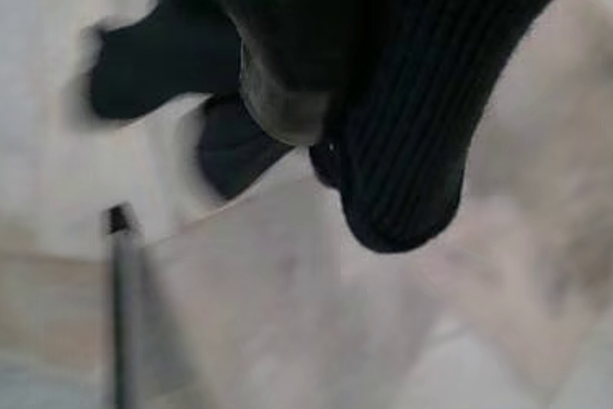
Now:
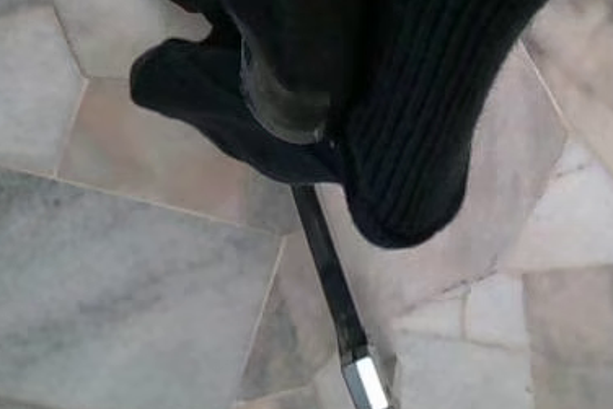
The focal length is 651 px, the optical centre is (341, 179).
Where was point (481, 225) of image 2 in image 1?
[357, 390]
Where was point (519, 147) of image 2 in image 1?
[389, 315]
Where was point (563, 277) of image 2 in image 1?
out of view
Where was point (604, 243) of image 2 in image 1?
[487, 408]
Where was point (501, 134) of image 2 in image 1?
[370, 303]
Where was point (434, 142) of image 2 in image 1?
on the gripper
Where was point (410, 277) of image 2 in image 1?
out of view
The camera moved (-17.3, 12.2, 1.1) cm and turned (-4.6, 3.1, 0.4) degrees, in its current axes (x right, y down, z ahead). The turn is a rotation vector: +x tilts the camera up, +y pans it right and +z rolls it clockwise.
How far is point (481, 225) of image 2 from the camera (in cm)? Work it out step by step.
Match in image 1: (357, 390)
Lens distortion: small
Without the rotation = (357, 390) rotated by (4.6, -3.1, -0.4) degrees = (323, 334)
Parallax in x = 323 - 481 = -158 px
Pixels from centre = 323 - 341 = -18 px
Depth = (focal length × move right - pixels from centre × move ahead) / parallax = (651 × (-17.3) - (-18) × 1.1) / (-158) = (-11262.3 - (-19.8)) / (-158) = -11242.5 / (-158) = 71.2 cm
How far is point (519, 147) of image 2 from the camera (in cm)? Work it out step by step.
Match in image 1: (389, 315)
Lens distortion: small
Without the rotation = (389, 315) rotated by (4.6, -3.1, -0.4) degrees = (354, 261)
Parallax in x = 354 - 519 = -165 px
Pixels from centre = 354 - 341 = 13 px
Depth = (focal length × move right - pixels from centre × move ahead) / parallax = (651 × (-17.3) - 13 × 1.1) / (-165) = (-11262.3 - 14.3) / (-165) = -11276.6 / (-165) = 68.3 cm
